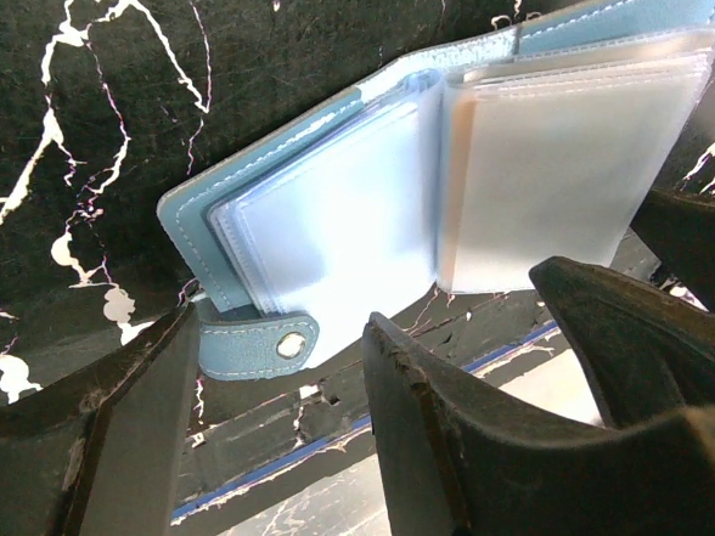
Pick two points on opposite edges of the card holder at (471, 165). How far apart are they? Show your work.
Actual size ≈ 13.5 cm
Opposite edges: (193, 270), (702, 89)
Apparent size = sqrt((702 - 193)^2 + (270 - 89)^2) = 540 px
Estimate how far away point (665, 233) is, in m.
0.163
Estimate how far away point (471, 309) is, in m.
0.266
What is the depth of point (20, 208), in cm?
11.2
